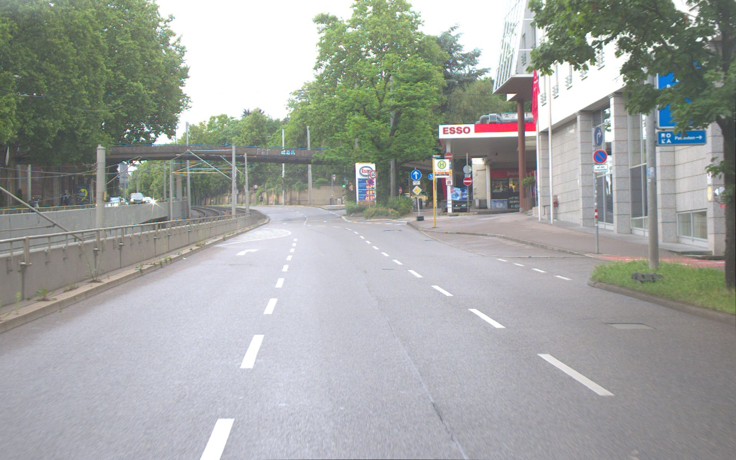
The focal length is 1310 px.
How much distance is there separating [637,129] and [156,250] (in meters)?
23.3

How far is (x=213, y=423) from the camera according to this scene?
9112 mm

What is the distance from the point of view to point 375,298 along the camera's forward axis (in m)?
20.5

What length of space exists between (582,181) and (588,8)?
136 ft

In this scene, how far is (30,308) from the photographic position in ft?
55.5

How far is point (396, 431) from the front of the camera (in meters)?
8.78

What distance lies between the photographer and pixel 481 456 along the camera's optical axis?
801cm

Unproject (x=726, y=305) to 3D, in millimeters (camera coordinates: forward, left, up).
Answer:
(17925, -4928, -1088)

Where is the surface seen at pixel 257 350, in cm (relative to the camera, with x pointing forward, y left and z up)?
(1332, 110, -127)

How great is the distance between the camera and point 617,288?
23.4 metres

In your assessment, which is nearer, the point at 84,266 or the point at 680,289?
the point at 680,289

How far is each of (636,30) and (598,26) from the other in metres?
3.97

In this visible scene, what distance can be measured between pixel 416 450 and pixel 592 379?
3.63 m

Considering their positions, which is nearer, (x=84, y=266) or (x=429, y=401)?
(x=429, y=401)

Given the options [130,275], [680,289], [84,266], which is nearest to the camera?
[680,289]

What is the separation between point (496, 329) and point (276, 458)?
8.25 meters

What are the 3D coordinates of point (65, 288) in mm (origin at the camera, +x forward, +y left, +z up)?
(19138, 4369, -913)

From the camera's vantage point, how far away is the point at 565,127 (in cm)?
6545

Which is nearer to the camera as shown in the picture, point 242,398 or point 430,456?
point 430,456

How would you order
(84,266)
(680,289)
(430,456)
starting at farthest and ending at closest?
1. (84,266)
2. (680,289)
3. (430,456)

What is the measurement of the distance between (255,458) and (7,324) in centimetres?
811

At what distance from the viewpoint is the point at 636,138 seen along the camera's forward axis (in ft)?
164

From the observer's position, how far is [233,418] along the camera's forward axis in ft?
30.2
